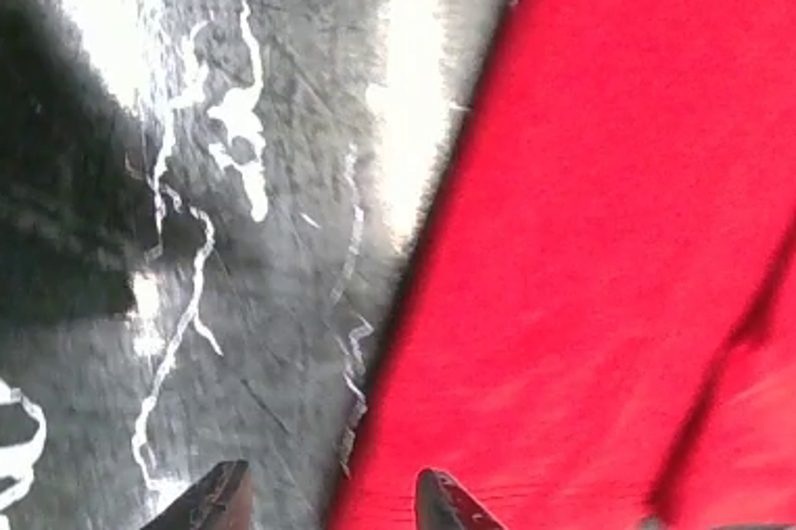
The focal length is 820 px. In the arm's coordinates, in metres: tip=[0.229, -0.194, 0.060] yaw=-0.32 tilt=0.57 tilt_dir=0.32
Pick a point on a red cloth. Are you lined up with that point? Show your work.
Red cloth: pixel (723, 209)
Going straight down, the gripper lands at: (237, 363)
Error right in the picture ≈ 0.143 m
Error up in the picture ≈ 0.019 m
Picture right, in the arm's axes = (cos(yaw), sin(yaw)) = (cos(-0.32), sin(-0.32)) = (0.949, -0.315)
Picture up, in the arm's axes = (-sin(yaw), cos(yaw)) = (0.315, 0.949)
Move = error right × picture right + error up × picture up = 0.143 × (0.949, -0.315) + 0.019 × (0.315, 0.949) = (0.142, -0.027) m
Goal = tip + move = (0.229, -0.194) + (0.142, -0.027) = (0.371, -0.221) m
Distance to move = √(0.142² + (-0.027)²) = 0.145 m
Lined up (within 0.02 m)? 0.145 ≥ 0.02, so no
